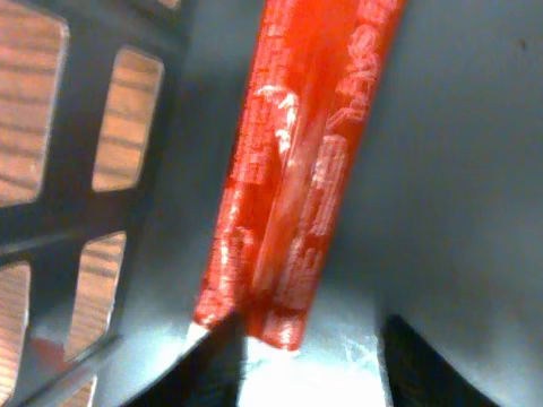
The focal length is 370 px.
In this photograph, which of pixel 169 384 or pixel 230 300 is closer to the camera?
pixel 169 384

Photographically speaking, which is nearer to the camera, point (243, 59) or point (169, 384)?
point (169, 384)

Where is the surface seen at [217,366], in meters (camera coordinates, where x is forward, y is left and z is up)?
(0.073, 0.010, -0.032)

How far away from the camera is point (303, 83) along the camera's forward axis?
0.238ft

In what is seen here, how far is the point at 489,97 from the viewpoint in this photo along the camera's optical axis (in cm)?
8.1

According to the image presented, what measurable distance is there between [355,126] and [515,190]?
0.04 meters

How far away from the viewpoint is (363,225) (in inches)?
3.57

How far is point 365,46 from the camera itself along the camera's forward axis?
0.233 ft

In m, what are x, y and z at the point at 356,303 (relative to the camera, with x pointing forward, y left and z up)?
(0.094, -0.022, -0.026)

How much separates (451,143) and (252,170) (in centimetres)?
4.8

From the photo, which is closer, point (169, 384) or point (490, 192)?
point (169, 384)

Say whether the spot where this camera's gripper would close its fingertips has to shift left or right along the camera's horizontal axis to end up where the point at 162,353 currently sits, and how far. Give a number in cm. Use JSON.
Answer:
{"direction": "left", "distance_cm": 3.8}

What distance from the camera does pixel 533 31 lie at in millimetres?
77

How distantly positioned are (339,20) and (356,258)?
0.180ft

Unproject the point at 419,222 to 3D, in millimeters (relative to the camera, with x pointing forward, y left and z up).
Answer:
(88, -37, -5)

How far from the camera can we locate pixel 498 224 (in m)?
0.09

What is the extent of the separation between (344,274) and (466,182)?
1.49 inches

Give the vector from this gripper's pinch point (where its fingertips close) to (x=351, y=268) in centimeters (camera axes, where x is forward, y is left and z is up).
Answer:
(-0.2, -1.1, 1.7)

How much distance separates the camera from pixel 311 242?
0.258ft

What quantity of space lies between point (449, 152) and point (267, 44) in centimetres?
4.9

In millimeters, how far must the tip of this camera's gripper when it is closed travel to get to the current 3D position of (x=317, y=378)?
14

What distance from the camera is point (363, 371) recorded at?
0.10m

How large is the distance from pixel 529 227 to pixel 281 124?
0.215 ft

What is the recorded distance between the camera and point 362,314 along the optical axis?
0.09 meters
